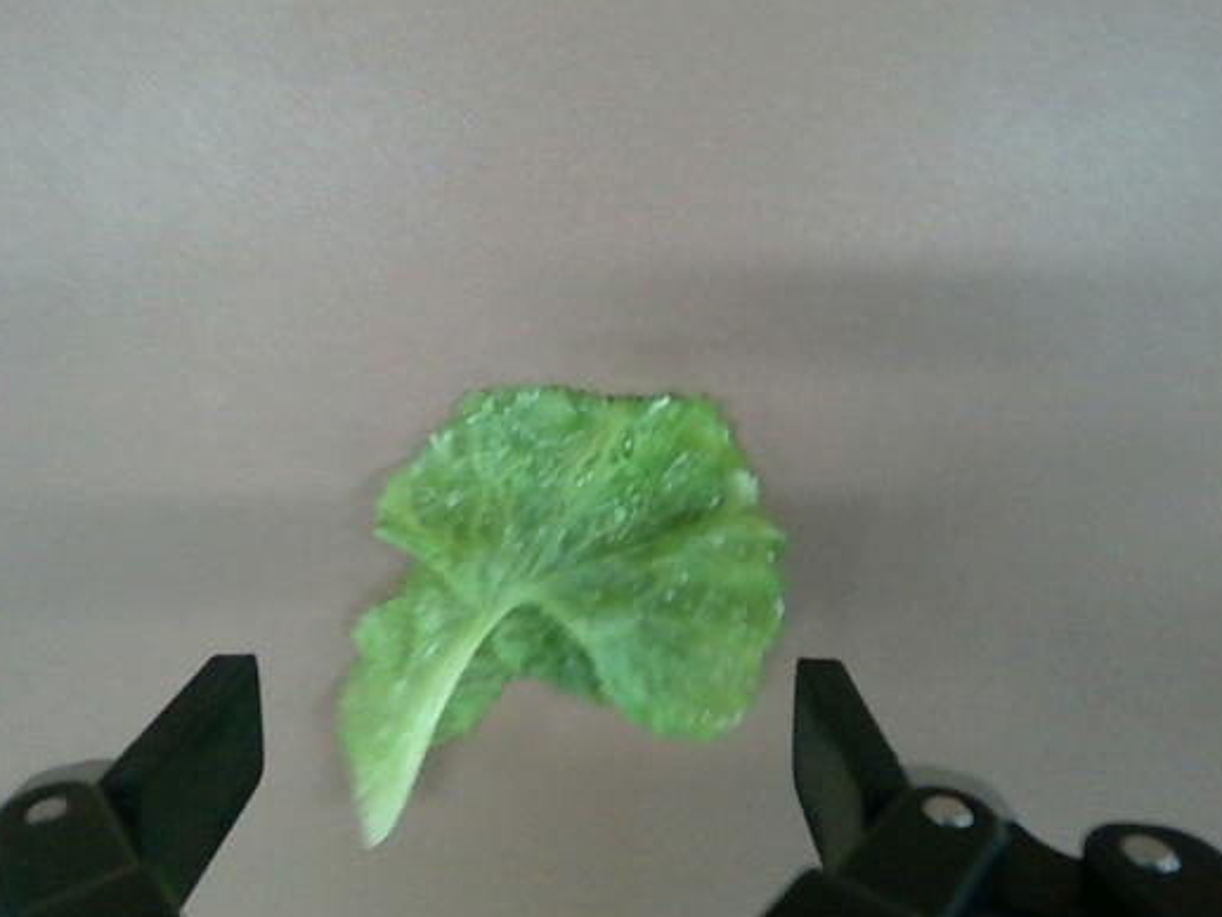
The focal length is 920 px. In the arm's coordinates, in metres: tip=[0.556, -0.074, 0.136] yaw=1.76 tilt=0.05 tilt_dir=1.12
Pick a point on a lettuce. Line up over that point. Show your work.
Lettuce: at (594, 549)
Where the gripper would land: (537, 511)
Gap right in the picture: about 0.017 m
Gap up in the picture: about -0.011 m
Picture right, in the arm's axes = (cos(yaw), sin(yaw)) = (cos(1.76), sin(1.76)) = (-0.188, 0.982)
Picture up, in the arm's axes = (-sin(yaw), cos(yaw)) = (-0.982, -0.188)
Move = gap right * picture right + gap up * picture up = 0.017 * (-0.188, 0.982) + (-0.011) * (-0.982, -0.188) = (0.008, 0.019) m
Target = tip + move = (0.556, -0.074) + (0.008, 0.019) = (0.564, -0.055) m
Length of the move = sqrt(0.008^2 + 0.019^2) = 0.021 m
Lined up before the move (within 0.02 m)? 0.021 >= 0.02, so no
